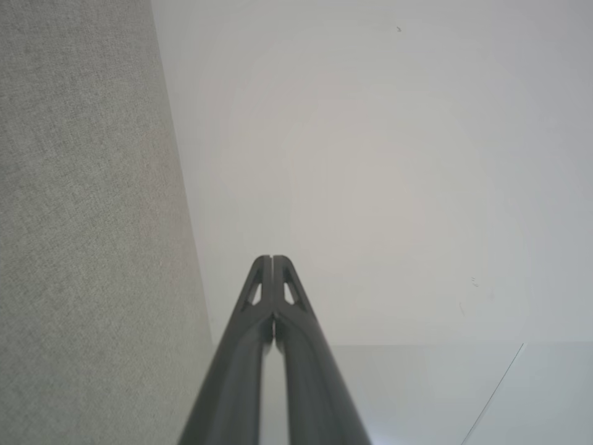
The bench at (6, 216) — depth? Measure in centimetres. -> 13.6cm.
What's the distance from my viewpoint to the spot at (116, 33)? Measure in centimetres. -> 23.3cm.
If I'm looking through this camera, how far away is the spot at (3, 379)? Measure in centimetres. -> 13.7cm.
